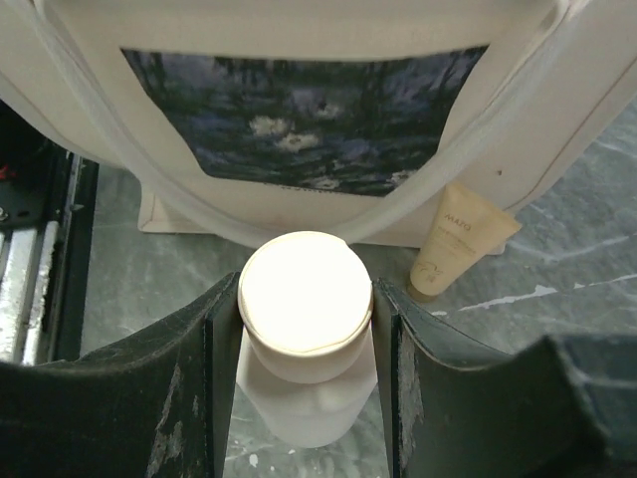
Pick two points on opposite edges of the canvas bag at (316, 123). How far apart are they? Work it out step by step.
True span ~ 35.8 cm
Opposite edges: (32, 123), (606, 123)
Span in the image = 606 - 32 = 574 px
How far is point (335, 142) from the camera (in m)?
0.236
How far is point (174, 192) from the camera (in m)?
0.223
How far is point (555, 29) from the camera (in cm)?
14.2
